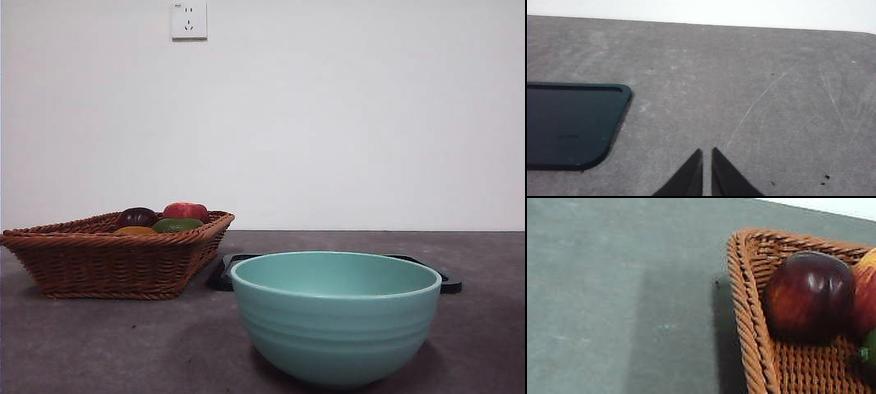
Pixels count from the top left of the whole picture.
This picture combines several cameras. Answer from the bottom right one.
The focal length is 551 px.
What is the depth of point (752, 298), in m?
0.334
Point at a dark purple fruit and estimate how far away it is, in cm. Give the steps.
Location: (807, 294)
Edge pixels: (764, 293), (854, 299)
Size in pixels = sqrt((854 - 764)^2 + (299 - 293)^2) = 90 px
True size: about 6.1 cm
Distance from the camera = focal length * true size / size in pixels = 551 * 6.1 / 90 = 37.3 cm
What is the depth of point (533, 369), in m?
0.329
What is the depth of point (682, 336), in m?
0.391
